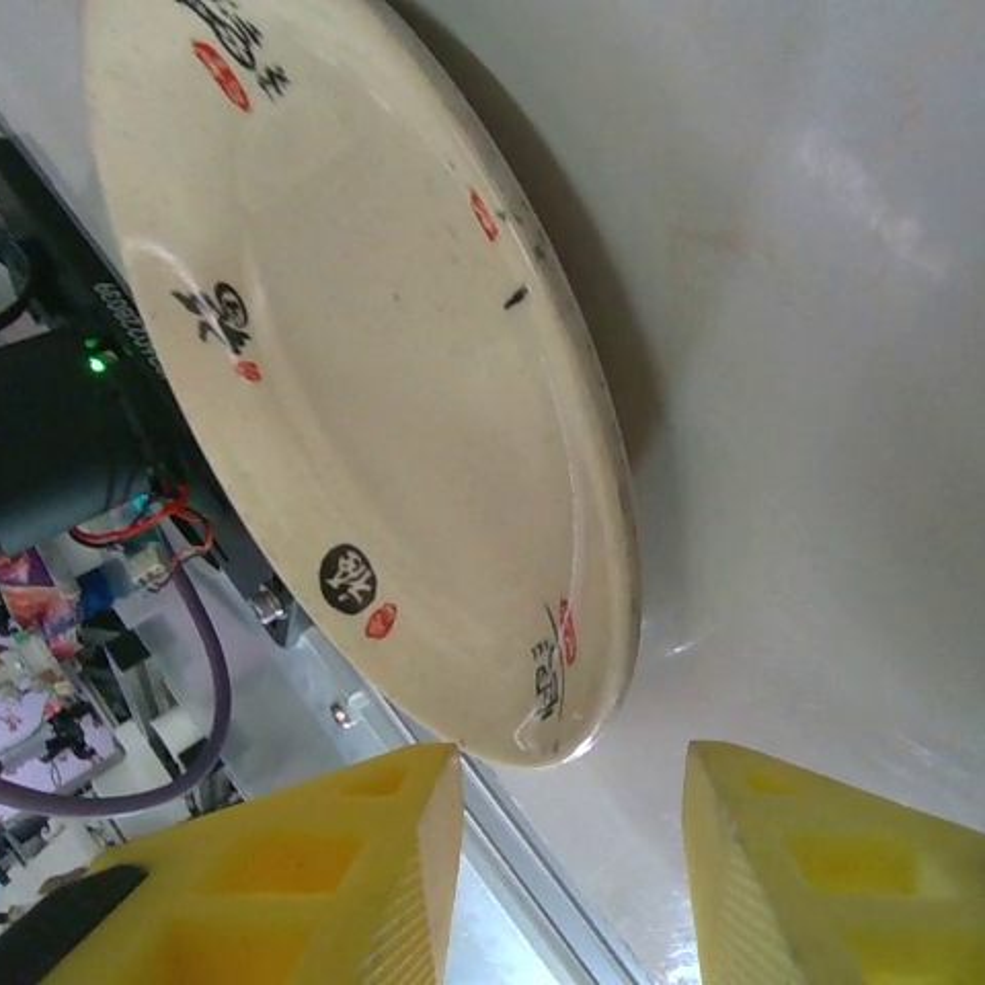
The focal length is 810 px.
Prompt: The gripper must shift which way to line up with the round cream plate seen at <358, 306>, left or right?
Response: Relative to the end effector, the round cream plate seen at <358, 306> falls on the left.

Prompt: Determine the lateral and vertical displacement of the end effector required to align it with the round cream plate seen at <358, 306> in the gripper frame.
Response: The in-plane displacement from the gripper axis to the round cream plate seen at <358, 306> amounts to 4.0 cm left and 3.6 cm up.

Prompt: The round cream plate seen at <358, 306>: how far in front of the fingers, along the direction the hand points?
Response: Along where the gripper points, the separation between its tips and the round cream plate seen at <358, 306> is 8.0 cm.

